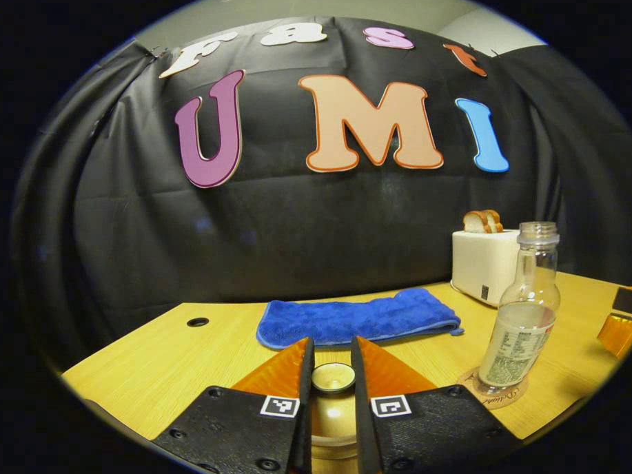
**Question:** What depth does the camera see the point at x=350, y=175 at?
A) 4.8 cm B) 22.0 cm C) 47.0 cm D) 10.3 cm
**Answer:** C

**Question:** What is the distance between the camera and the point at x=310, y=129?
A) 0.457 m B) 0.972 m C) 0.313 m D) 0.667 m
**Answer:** A

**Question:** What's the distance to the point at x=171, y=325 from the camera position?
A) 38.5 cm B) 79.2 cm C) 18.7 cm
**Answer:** A

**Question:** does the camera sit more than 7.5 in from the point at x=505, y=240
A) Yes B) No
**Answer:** A

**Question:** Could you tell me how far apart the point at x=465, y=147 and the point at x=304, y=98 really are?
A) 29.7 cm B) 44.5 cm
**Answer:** B

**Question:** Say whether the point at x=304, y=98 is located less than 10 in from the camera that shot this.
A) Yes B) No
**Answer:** B

